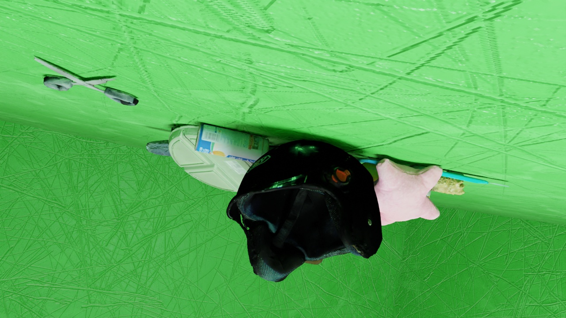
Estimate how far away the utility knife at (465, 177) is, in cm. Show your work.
Edge pixels: (410, 166), (508, 186)
Actual size across the view ~ 19.0 cm
Apparent size = sqrt((508 - 410)**2 + (186 - 166)**2) = 100 px
Focal length ~ 410 px
Distance from the camera = focal length * actual size / apparent size = 410 * 19.0 / 100 = 77.9 cm
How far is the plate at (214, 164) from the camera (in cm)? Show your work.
Edge pixels: (170, 133), (239, 184)
Actual size across the view ~ 18.9 cm
Apparent size = sqrt((239 - 170)**2 + (184 - 133)**2) = 86 px
Distance from the camera = focal length * actual size / apparent size = 410 * 18.9 / 86 = 90.1 cm
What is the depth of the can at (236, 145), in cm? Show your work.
Edge pixels: (197, 136), (267, 151)
Actual size across the view ~ 13.6 cm
Apparent size = sqrt((267 - 197)**2 + (151 - 136)**2) = 72 px
Distance from the camera = focal length * actual size / apparent size = 410 * 13.6 / 72 = 77.4 cm
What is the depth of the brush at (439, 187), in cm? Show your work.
Edge pixels: (360, 162), (464, 187)
Actual size across the view ~ 21.8 cm
Apparent size = sqrt((464 - 360)**2 + (187 - 162)**2) = 107 px
Distance from the camera = focal length * actual size / apparent size = 410 * 21.8 / 107 = 83.5 cm
